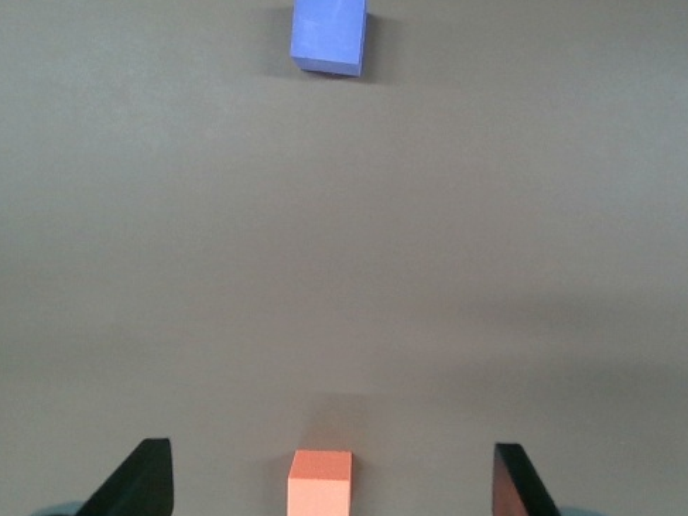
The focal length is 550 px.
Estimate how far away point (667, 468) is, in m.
0.587
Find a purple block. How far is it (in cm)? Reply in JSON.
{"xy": [331, 30], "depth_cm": 46.3}
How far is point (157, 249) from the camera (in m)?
0.547
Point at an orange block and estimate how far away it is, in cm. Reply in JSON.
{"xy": [319, 494], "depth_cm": 53.3}
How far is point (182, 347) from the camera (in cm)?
56.3
